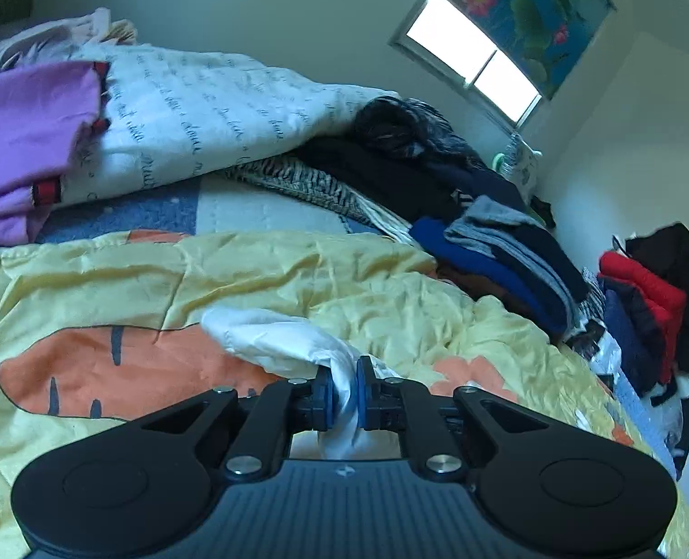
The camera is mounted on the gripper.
1. Can you tell how far the point at (372, 277) is from the camera (cm)?
37.4
2. So which is further, the point at (394, 161) or the point at (399, 312)?
point at (394, 161)
3. what is distance between the point at (394, 161) and the point at (191, 142)
Report lengths in cm.
38.0
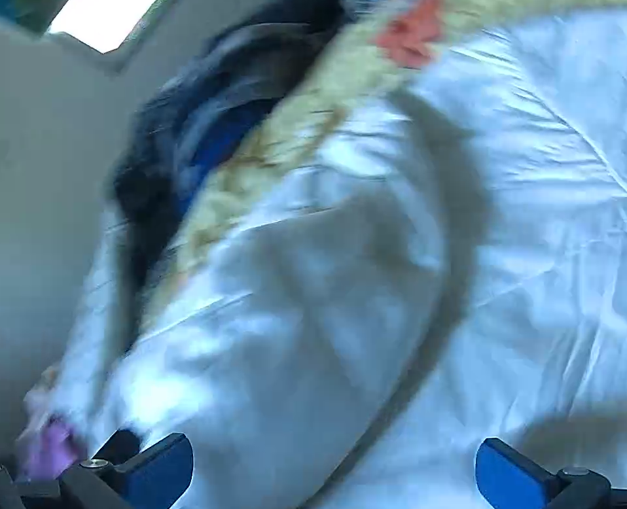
4. Can you tell how far the point at (171, 13) is from the camera (cm)?
197.0
5. So which is further, the point at (415, 52) or the point at (336, 110)?
point at (336, 110)
6. what is distance between the point at (415, 52) and the point at (569, 390)
Report lengths in cm.
40.4
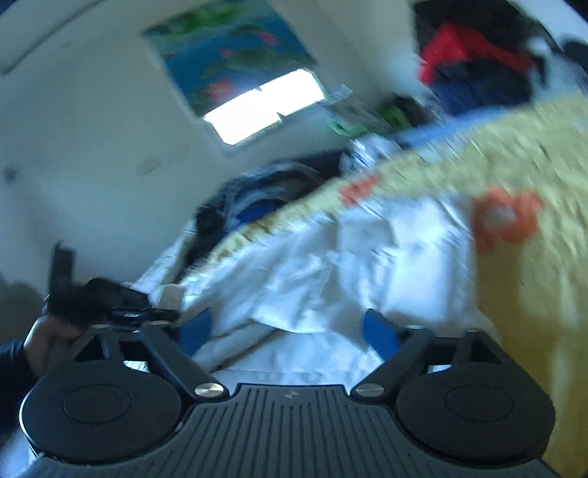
7. Can you tell how far the point at (161, 92) is from the camera (cm)?
183.5
8. what is distance between the point at (179, 89) and the point at (180, 76)
Report lengths in cm.
12.5
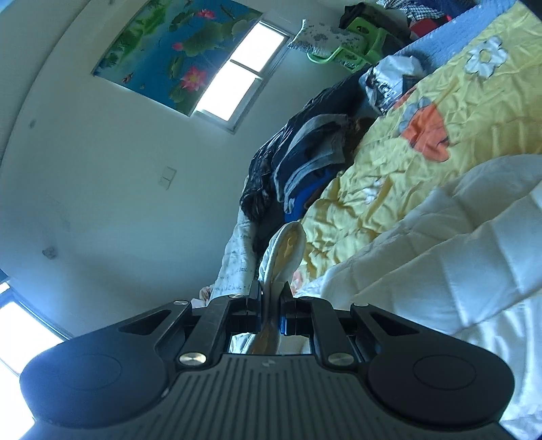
9. Can you tell how far the point at (237, 256) is from the camera (cm)?
106.3
10. what is distance between the point at (252, 183) and the point at (205, 174)
Report lengths in cm.
115.5
